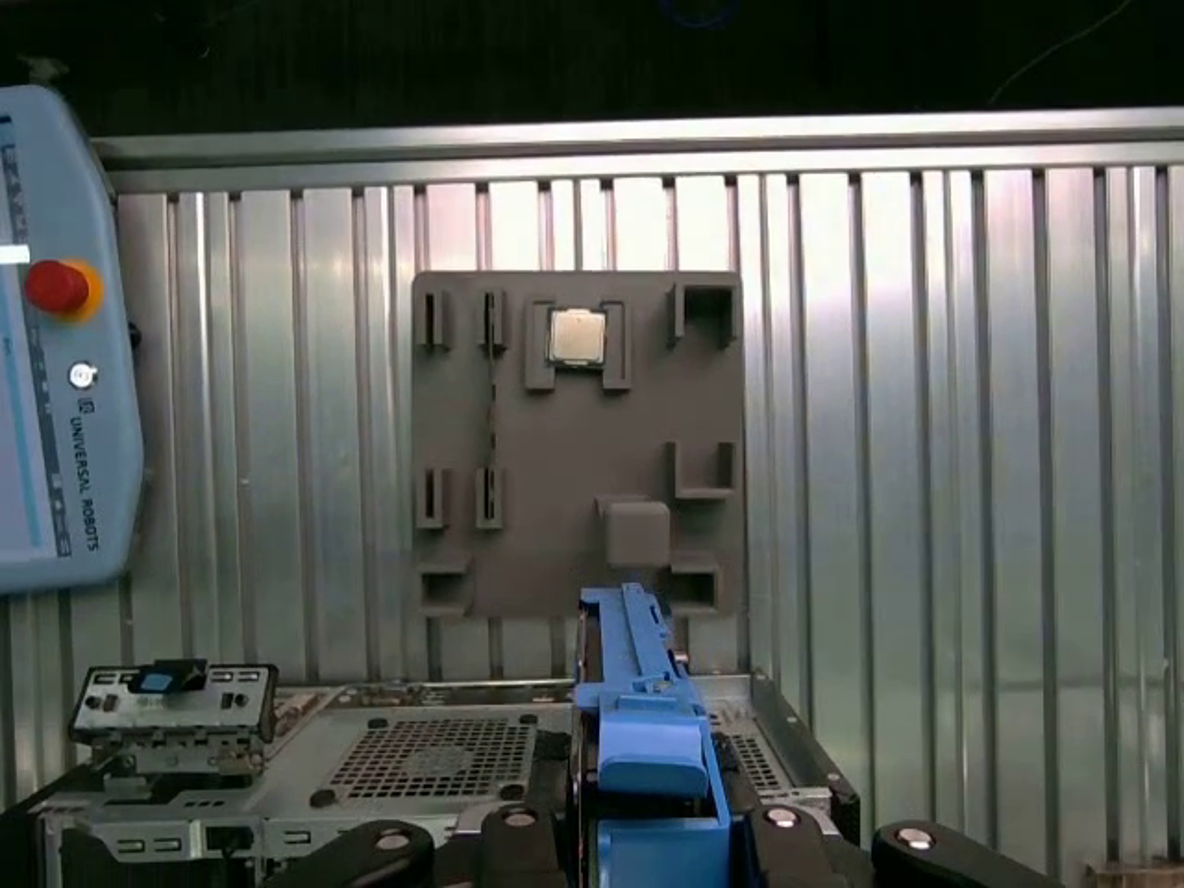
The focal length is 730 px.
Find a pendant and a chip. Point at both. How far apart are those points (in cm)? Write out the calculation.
Pendant: pixel (47, 370), depth ≈ 42.7 cm
Chip: pixel (574, 335), depth ≈ 44.5 cm
Offset across the image ≈ 31.1 cm
Depth offset = 44.5 − 42.7 = 1.8 cm
Total distance = √(offset across the image² + depth offset²) = √(31.1² + 1.8²) = 31.2 cm
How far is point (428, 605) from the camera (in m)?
0.430
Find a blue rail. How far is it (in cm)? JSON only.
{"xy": [639, 713], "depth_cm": 13.1}
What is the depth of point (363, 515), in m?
0.465
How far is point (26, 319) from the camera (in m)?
0.425
